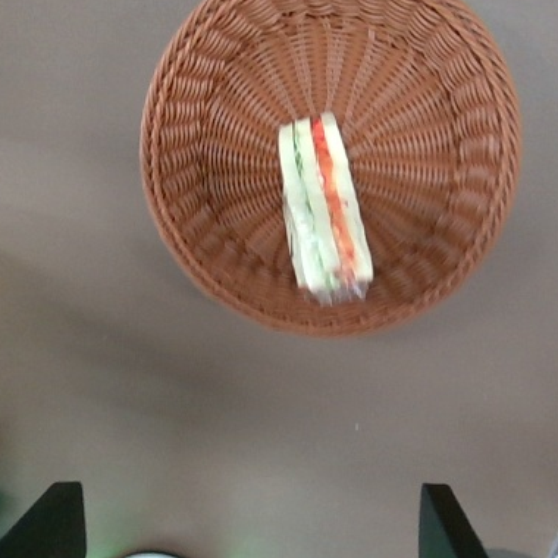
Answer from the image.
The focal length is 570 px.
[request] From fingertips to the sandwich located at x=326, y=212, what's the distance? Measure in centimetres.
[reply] The sandwich located at x=326, y=212 sits 28.2 centimetres from the gripper's fingertips.
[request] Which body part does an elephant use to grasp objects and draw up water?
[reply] An elephant uses its trunk to grasp objects and draw up water.
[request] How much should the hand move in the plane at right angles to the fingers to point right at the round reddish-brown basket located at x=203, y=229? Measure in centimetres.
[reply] The sideways and vertical offset from the gripper's axis to the round reddish-brown basket located at x=203, y=229 is 7.0 centimetres left and 6.4 centimetres up.
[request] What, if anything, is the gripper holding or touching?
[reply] The gripper does not appear to be holding or touching anything.
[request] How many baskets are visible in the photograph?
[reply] One basket
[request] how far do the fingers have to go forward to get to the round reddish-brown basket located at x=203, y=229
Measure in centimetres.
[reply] To be level with the round reddish-brown basket located at x=203, y=229, the gripper must still advance 35.1 centimetres.
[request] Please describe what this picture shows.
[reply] The picture shows a wrapped sandwich lying in a round, reddish-brown woven basket on a plain greyish surface, with two dark gripper fingers at the lower edge.
